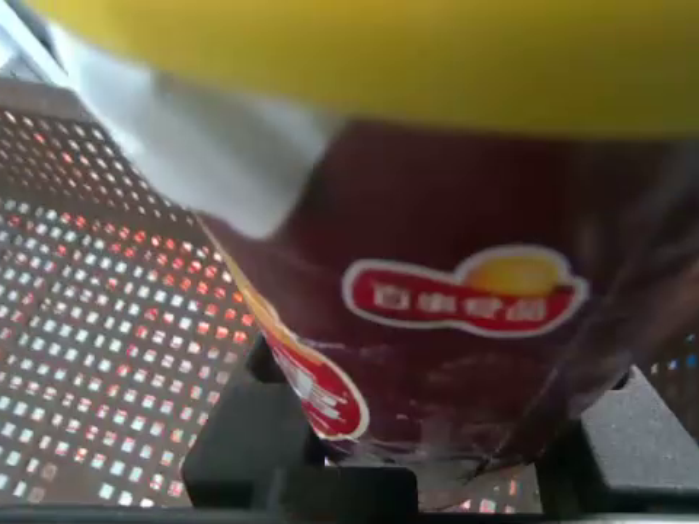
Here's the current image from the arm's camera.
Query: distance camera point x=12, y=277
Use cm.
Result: Approximately 30.2 cm.
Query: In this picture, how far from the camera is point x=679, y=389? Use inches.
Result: Its depth is about 7.4 in.
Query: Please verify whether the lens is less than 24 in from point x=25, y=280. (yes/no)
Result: Yes.
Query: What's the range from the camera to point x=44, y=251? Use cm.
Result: Close to 30.8 cm.
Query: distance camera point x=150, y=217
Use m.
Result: Its depth is about 0.294 m.
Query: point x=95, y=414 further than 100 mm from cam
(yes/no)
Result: Yes.
